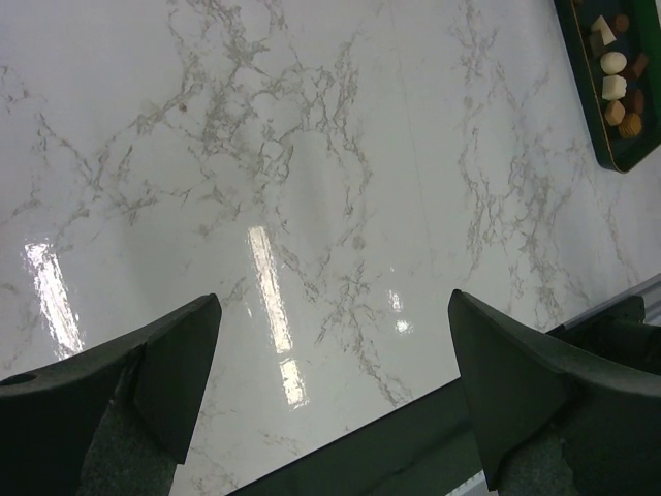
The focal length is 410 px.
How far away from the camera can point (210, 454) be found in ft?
1.021

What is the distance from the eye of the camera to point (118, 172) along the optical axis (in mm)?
273

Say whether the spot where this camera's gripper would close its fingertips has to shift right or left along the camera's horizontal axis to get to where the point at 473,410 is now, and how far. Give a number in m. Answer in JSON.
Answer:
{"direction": "right", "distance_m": 0.044}

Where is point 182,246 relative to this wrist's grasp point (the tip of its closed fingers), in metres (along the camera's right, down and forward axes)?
(-0.111, -0.021, 0.145)

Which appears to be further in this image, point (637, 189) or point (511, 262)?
point (637, 189)

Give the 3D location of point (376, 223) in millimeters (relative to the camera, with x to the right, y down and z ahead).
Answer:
(37, -24, 371)

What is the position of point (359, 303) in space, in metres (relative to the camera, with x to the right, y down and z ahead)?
(0.021, 0.049, 0.368)

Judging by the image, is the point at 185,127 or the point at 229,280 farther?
the point at 229,280

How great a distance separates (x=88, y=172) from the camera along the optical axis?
0.265 m

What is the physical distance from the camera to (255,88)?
314mm

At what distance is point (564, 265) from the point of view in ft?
1.658

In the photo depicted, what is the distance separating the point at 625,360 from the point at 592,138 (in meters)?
0.279

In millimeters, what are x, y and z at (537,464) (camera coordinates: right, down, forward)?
(42, 45, 84)

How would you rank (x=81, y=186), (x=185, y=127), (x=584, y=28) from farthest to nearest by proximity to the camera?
(x=584, y=28) > (x=185, y=127) > (x=81, y=186)

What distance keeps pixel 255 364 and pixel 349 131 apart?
211 millimetres

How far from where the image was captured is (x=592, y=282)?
1.760ft

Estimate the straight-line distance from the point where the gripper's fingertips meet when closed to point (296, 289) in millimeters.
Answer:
192

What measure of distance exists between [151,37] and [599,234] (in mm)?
563

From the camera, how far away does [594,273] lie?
1.760 feet

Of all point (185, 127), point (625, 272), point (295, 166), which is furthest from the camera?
point (625, 272)

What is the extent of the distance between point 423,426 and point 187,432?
0.341m

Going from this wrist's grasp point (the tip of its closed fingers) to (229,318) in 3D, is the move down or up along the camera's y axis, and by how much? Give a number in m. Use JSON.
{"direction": "down", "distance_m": 0.035}

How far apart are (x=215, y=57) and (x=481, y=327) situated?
28.0 centimetres

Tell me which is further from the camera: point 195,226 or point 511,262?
point 511,262

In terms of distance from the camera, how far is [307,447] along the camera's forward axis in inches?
13.76

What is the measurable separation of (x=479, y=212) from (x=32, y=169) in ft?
1.275

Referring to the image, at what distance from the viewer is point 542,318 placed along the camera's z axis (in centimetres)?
49.1
